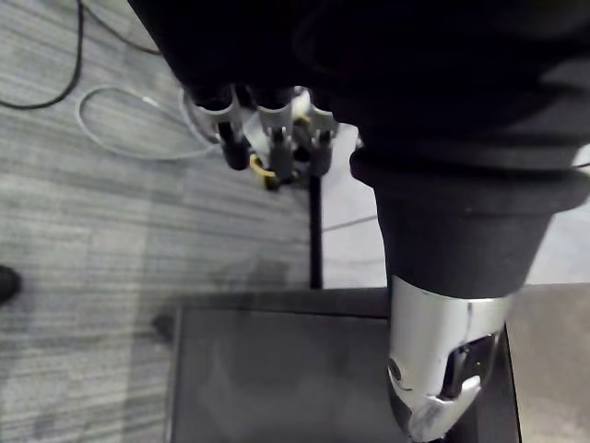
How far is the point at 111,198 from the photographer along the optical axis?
0.541 m

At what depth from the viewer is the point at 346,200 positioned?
794 millimetres

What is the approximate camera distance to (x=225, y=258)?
2.187 ft

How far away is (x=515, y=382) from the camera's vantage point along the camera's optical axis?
0.299ft

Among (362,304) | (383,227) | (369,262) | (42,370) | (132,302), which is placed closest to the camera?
(383,227)

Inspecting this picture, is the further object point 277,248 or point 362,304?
point 277,248

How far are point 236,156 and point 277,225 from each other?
0.586 metres

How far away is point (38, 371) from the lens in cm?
42.9

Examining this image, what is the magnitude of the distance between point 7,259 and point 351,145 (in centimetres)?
77.2

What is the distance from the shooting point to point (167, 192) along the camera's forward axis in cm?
60.9

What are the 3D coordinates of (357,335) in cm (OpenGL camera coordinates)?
(2.8, -5.3, -14.1)

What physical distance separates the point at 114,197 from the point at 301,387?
1.814 ft

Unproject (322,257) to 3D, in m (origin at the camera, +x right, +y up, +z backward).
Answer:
(0.058, -0.080, -0.839)

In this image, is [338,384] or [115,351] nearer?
[338,384]

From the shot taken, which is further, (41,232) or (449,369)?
(41,232)

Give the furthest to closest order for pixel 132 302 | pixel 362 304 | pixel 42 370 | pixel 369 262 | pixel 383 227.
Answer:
1. pixel 369 262
2. pixel 132 302
3. pixel 42 370
4. pixel 362 304
5. pixel 383 227

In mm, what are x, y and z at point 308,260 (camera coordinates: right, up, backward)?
(16, -90, -829)

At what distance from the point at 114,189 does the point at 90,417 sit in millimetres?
405

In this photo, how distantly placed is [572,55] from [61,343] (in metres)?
0.639

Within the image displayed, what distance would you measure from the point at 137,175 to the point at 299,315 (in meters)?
0.554

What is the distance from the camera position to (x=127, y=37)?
0.613 metres

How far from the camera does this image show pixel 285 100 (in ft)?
0.465

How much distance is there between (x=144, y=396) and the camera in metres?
0.516
